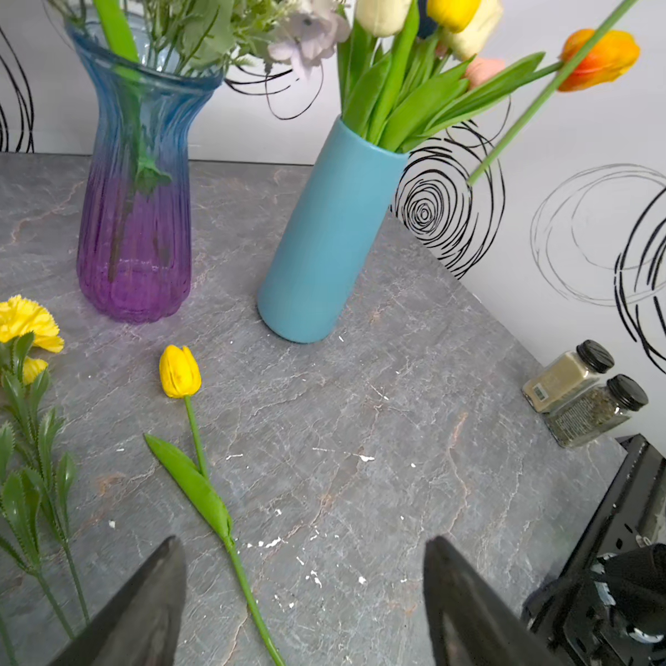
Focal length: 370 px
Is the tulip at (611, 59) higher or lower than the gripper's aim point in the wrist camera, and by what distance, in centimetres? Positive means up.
13.0

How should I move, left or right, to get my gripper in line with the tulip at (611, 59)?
right

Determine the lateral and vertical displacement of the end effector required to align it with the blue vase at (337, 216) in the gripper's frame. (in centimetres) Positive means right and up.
[2.8, 2.7]

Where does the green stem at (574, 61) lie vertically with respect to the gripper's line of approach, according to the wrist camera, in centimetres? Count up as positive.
12.9

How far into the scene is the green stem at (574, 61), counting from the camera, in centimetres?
24.3

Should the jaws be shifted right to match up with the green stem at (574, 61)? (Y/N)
Y

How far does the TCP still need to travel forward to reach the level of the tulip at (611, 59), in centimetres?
22.9

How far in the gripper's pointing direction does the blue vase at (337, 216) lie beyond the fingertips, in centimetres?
28.3

